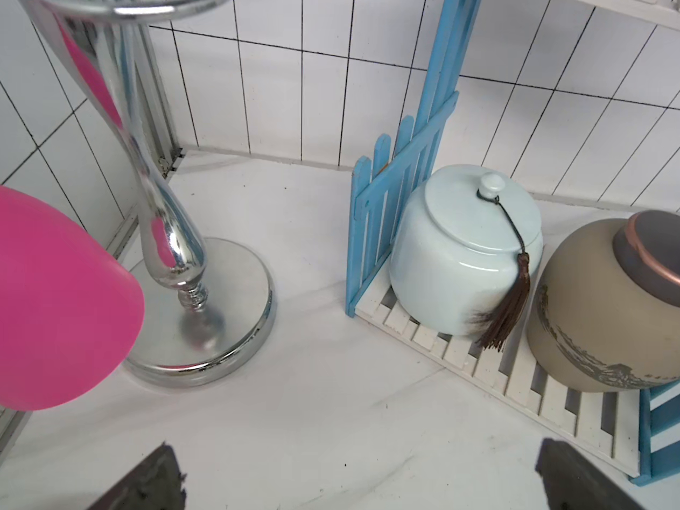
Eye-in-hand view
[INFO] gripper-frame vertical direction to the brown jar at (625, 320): Down.
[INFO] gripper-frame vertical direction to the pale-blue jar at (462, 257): Down.
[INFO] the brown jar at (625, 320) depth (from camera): 25.2 cm.
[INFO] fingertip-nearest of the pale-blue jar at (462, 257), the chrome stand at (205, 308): The pale-blue jar.
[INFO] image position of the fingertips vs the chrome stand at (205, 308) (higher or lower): Lower.
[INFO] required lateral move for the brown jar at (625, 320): Right.
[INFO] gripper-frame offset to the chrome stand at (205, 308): Left 13.6 cm, then down 10.7 cm, then forward 21.6 cm.
